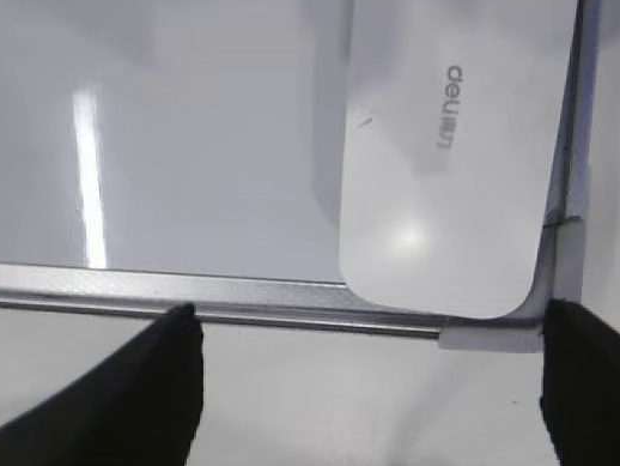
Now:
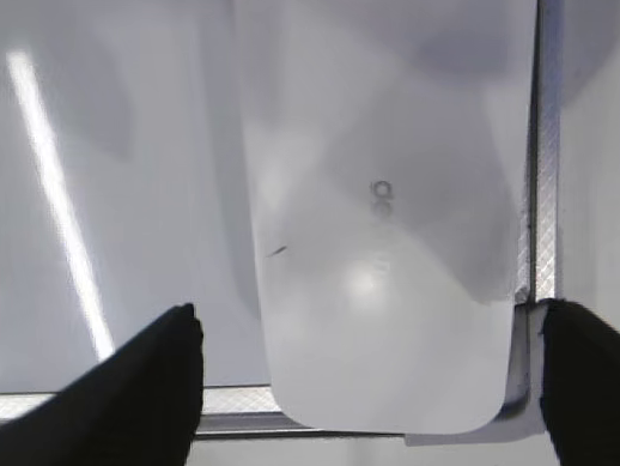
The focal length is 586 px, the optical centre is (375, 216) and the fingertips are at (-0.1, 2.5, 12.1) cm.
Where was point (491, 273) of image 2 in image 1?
[531, 174]
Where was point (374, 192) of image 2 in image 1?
[448, 75]
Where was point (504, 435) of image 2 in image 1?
[526, 345]
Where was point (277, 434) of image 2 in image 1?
[332, 327]
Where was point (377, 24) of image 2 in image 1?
out of view
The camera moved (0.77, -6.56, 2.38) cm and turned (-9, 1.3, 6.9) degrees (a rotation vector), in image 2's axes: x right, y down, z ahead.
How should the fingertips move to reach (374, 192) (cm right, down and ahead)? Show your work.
Match in image 1: (448, 75)
Lens distortion: small
Corrected for the turn = (448, 75) rotated by (9, -1.3, -6.9) degrees = (414, -34)
Shift in y = -34 - 192 = -226 px
Pixels from centre = -34 - 216 = -250 px
Depth = (focal length · move down - pixels from centre · move ahead) / shift = (586 · (-6.56) - (-250) · 2.38) / (-226) = (-3844.16 - (-595)) / (-226) = -3249.16 / (-226) = 14.4 cm
Right of the camera = (x - centre x) · depth / focal length = (374 - 375) · 14.4 / 586 = 0.0 cm
Down from the camera = (y - centre y) · depth / focal length = (192 - 216) · 14.4 / 586 = -0.6 cm
Offset = (right, down, depth) - fingertips = (0.0, -0.6, 14.4) - (-0.1, 2.5, 12.1) = (0.1, -3.1, 2.3) cm
Between the fingers? no
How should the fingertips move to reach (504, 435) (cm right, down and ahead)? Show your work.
Match in image 1: (526, 345)
Lens distortion: small
Corrected for the turn = (526, 345) rotated by (9, -1.3, -6.9) degrees = (518, 233)
Shift in y = 233 - 435 = -202 px
Pixels from centre = 233 - 216 = 17 px
Depth = (focal length · move down - pixels from centre · move ahead) / shift = (586 · (-6.56) - 17 · 2.38) / (-202) = (-3844.16 - 40.46) / (-202) = -3884.62 / (-202) = 19.2 cm
Right of the camera = (x - centre x) · depth / focal length = (504 - 375) · 19.2 / 586 = 4.2 cm
Down from the camera = (y - centre y) · depth / focal length = (435 - 216) · 19.2 / 586 = 7.2 cm
Offset = (right, down, depth) - fingertips = (4.2, 7.2, 19.2) - (-0.1, 2.5, 12.1) = (4.3, 4.7, 7.1) cm
Between the fingers? no
